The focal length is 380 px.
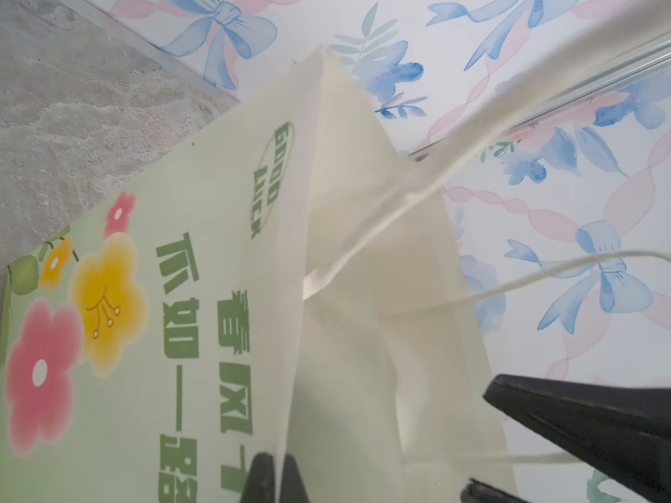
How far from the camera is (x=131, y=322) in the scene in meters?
0.144

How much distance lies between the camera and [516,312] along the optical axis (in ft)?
2.393

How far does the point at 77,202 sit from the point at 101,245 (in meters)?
0.167

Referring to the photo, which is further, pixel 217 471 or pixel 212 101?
pixel 212 101

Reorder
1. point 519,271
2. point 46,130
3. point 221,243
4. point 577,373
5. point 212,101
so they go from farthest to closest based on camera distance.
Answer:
point 519,271
point 577,373
point 212,101
point 46,130
point 221,243

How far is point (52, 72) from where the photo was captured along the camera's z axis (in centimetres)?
30.5

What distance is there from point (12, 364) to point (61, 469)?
3.76 inches

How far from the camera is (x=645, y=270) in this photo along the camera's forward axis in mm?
653

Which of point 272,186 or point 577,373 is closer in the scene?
point 272,186

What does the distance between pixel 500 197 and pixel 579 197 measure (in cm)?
11.9

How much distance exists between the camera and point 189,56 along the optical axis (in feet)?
1.560

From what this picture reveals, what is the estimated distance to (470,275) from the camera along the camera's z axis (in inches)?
30.68

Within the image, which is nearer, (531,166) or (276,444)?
(276,444)

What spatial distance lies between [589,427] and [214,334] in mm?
128

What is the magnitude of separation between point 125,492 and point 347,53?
0.555 metres

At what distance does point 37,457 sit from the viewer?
0.158 m

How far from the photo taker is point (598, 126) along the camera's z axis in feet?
2.351

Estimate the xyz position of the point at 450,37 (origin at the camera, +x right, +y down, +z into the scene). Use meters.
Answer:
(0.157, -0.285, 0.571)

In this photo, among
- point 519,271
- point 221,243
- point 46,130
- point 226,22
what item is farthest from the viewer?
point 519,271

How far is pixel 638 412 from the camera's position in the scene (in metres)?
0.120

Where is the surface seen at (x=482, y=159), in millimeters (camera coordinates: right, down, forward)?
(283, -169, 803)

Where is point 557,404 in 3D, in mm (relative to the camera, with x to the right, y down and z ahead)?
(68, 45, 129)

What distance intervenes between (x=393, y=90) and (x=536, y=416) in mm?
587
